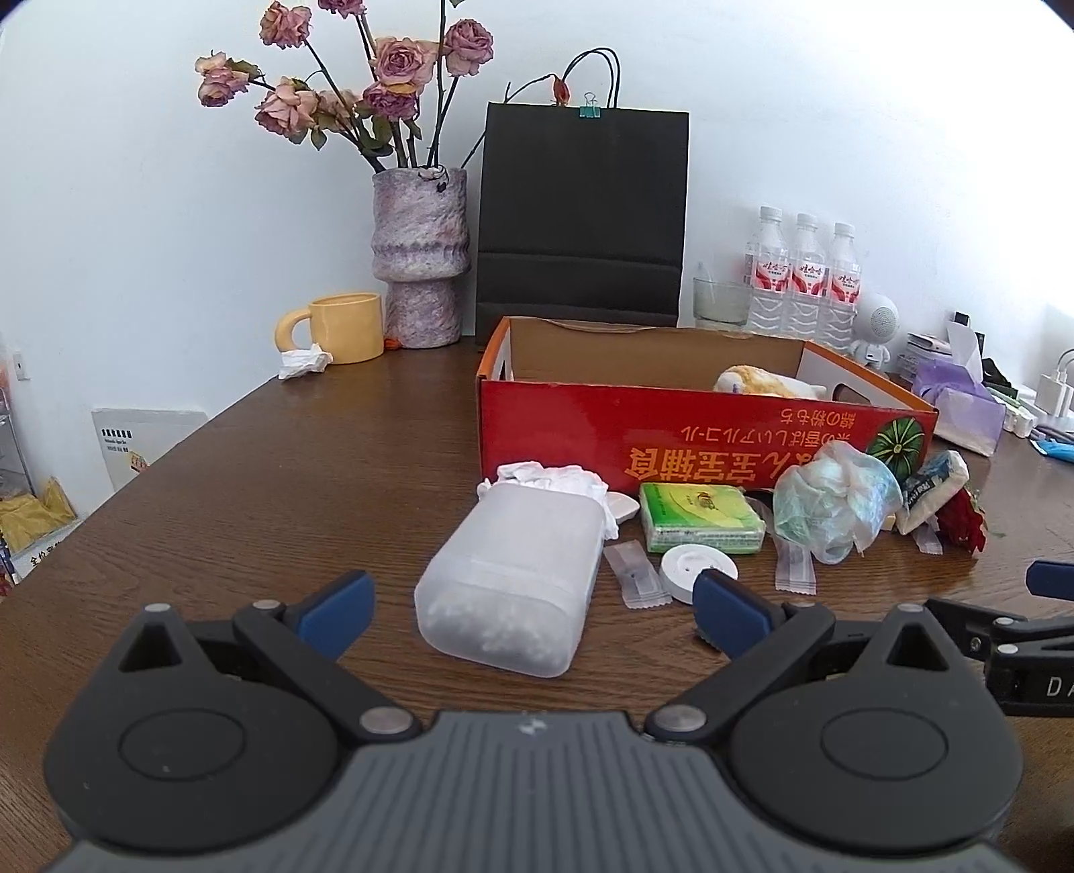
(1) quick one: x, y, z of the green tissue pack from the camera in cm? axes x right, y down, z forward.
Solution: [9.8, 3.6, 26.3]
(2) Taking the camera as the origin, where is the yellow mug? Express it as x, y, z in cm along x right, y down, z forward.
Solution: [-23.4, -15.7, 56.9]
